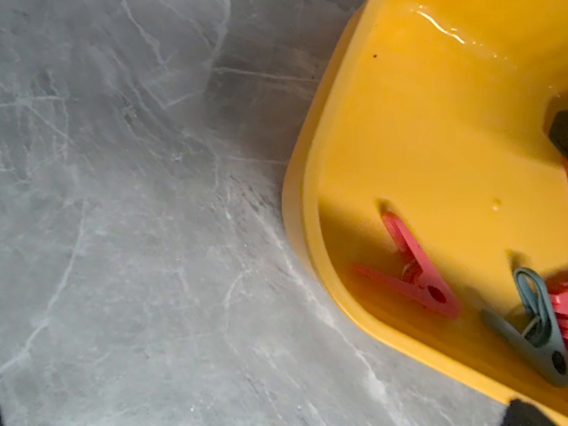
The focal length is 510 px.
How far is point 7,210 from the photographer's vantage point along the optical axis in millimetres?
205

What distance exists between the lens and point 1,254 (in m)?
0.205

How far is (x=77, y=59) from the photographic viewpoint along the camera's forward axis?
0.211 meters

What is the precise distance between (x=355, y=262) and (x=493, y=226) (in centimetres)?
7.9

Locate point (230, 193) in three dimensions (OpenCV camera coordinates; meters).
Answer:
(-0.025, -0.009, 0.232)

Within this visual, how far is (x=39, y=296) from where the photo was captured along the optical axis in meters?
0.210

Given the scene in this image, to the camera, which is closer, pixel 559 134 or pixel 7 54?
pixel 7 54

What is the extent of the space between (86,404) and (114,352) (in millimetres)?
21

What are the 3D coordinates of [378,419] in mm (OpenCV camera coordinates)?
(43, 89, 256)

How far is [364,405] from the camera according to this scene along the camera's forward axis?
0.831 ft

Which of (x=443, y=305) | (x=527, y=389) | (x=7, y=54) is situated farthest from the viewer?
(x=443, y=305)

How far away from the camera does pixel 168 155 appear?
0.733 feet

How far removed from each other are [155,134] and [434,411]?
7.19 inches

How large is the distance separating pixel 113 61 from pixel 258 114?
0.069m

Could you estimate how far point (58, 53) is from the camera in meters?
0.209

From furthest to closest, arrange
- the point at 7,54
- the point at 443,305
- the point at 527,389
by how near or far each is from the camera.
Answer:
the point at 443,305 > the point at 527,389 > the point at 7,54

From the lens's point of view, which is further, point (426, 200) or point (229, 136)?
point (426, 200)

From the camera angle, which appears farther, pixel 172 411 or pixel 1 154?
pixel 172 411

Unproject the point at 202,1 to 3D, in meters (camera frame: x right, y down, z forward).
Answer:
(-0.039, -0.093, 0.226)

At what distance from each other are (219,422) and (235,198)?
9.0cm

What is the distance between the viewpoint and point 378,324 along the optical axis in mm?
180

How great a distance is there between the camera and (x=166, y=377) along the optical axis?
0.226m

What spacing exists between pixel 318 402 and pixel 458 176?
12.3 centimetres
